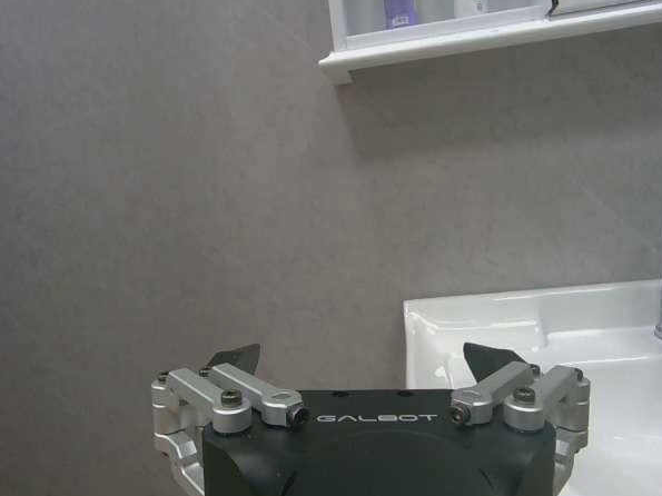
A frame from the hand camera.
**Along the viewing direction, how far away is point (298,135) (mm)? Answer in a sentence.**
The depth is 702 mm.

**Which is the more faraway one, point (425,20) or point (387,369)? Answer in a sentence.**
Point (387,369) is further.

**Of point (39,204) and point (626,159), which sits deeper in the scene? Answer in a sentence.**
Point (39,204) is further.

**In this picture, how far from the camera is point (175,8) (mm)? Tell me briefly.**
About 679 mm.

